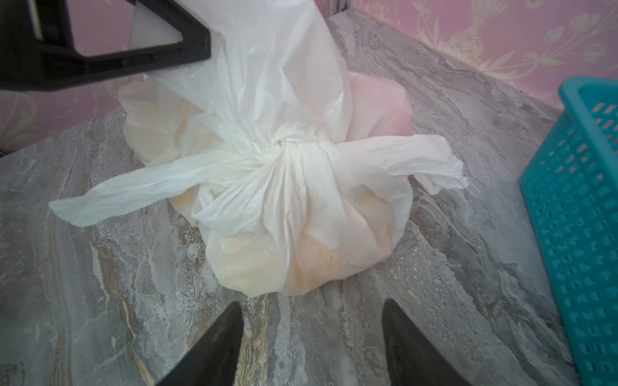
To be level with the bag near (x=271, y=145), the gripper must still advance 6.8 cm.
Centering the tool tip on the bag near (x=271, y=145) calls for a sideways translation of 2.4 cm left.
In the end effector's frame, the bag near (x=271, y=145)'s up/down displacement from the approach line is 5.1 cm up.
